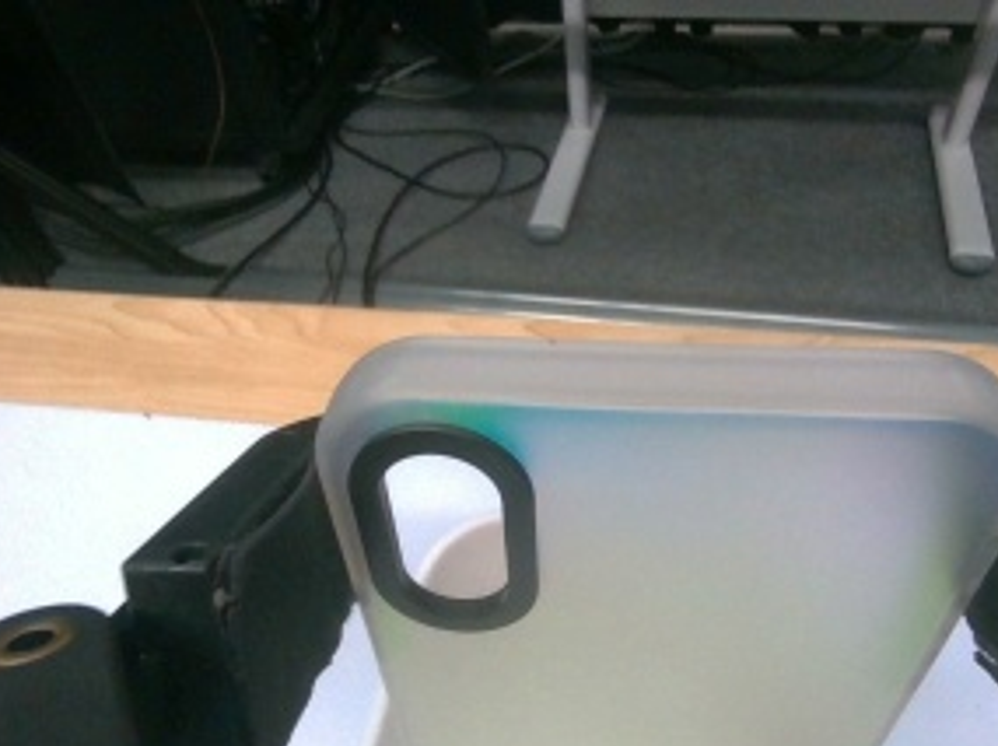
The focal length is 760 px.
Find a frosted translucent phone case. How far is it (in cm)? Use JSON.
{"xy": [768, 499], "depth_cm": 7.2}
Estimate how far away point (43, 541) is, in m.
0.298
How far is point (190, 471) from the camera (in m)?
0.317
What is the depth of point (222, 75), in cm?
133.9
